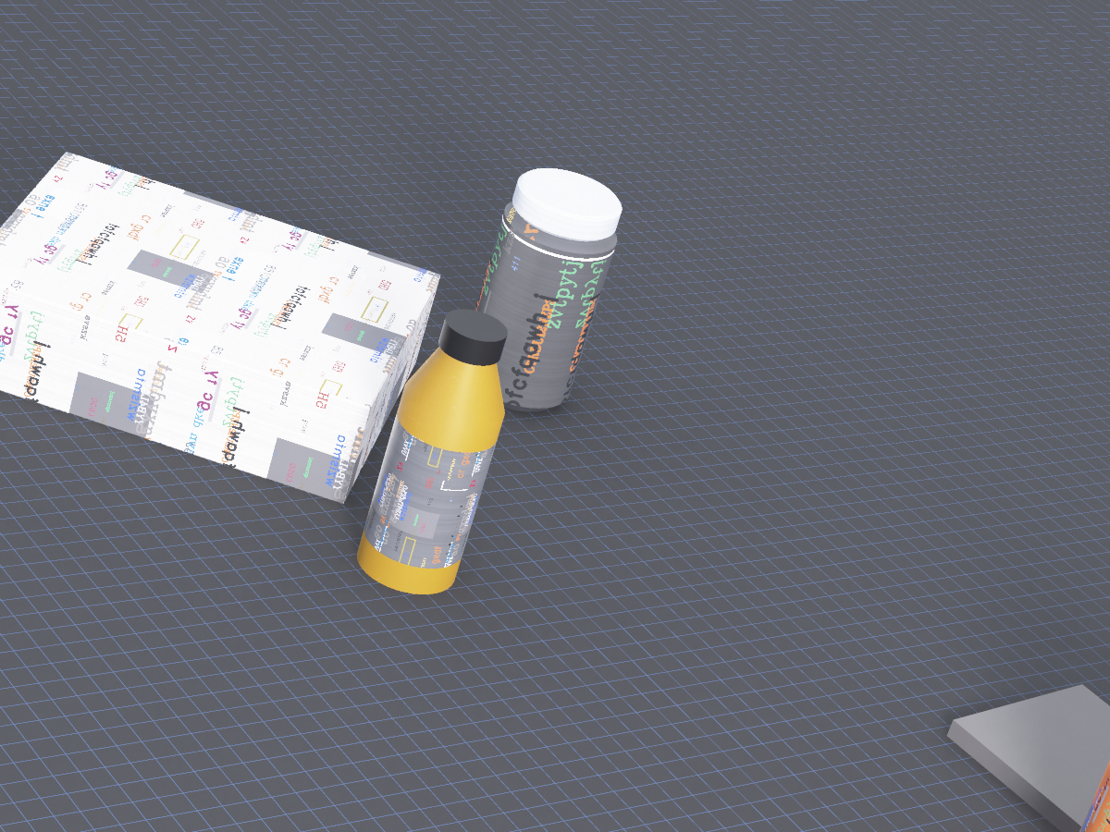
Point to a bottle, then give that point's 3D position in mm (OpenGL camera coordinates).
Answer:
(437, 459), at (-55, -20, -1513)

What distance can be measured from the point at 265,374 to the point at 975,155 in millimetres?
811

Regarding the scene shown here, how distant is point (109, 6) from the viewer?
2.064m

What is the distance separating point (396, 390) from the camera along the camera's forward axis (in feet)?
5.541

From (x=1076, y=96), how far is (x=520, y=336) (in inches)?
32.63

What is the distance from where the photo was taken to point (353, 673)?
4.837 ft

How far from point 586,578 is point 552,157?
1.655 feet

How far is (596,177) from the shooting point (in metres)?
2.038

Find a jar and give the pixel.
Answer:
(548, 281)

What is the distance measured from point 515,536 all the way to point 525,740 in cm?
17.9

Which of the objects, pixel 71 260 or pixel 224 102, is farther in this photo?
pixel 224 102

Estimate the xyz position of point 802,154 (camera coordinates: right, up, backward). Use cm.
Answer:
(16.5, 17.4, -216.2)

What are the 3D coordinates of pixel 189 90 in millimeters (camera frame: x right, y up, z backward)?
(-224, 200, -1985)

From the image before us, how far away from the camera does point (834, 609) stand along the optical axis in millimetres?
1644

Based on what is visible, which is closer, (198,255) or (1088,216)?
(198,255)

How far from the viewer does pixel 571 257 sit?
1688 mm

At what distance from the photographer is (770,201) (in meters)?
2.078

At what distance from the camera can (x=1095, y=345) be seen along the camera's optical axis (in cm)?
202.0

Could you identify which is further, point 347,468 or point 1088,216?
point 1088,216
